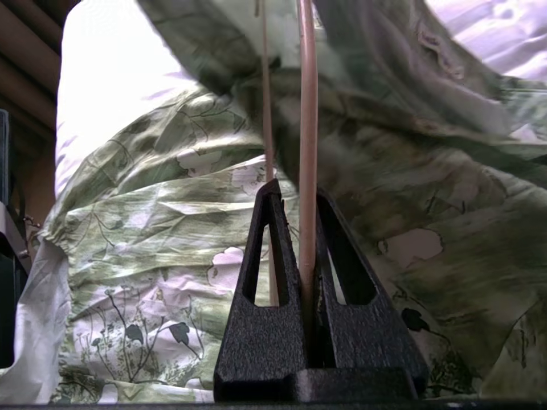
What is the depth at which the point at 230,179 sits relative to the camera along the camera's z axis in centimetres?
35.5

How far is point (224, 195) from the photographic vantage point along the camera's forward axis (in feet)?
1.158

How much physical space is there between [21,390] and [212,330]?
219 millimetres

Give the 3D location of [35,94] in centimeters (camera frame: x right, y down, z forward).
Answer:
(-86.7, -40.4, 131.1)

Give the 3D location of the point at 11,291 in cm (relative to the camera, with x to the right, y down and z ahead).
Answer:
(-31.8, 10.5, 43.5)

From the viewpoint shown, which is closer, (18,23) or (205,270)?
(205,270)

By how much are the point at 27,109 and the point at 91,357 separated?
1327 millimetres

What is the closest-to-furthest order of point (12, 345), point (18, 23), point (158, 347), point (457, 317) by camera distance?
point (457, 317) < point (158, 347) < point (12, 345) < point (18, 23)

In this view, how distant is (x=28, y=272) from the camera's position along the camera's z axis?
0.485 m

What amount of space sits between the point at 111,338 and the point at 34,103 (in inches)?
52.01

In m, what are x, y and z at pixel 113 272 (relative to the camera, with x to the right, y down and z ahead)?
(-0.157, 0.066, 0.356)

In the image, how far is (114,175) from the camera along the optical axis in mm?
419

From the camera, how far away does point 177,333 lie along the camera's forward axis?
312 millimetres

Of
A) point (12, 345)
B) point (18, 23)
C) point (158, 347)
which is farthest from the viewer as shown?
point (18, 23)

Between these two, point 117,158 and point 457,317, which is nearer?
point 457,317

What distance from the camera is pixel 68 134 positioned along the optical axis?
0.509 metres

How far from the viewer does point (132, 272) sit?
0.348 m

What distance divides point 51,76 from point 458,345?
1.526 meters

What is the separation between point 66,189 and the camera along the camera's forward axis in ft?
1.402

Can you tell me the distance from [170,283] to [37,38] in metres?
1.310

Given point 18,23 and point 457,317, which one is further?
point 18,23

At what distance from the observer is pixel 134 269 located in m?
0.349

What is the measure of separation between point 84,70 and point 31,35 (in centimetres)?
90.9
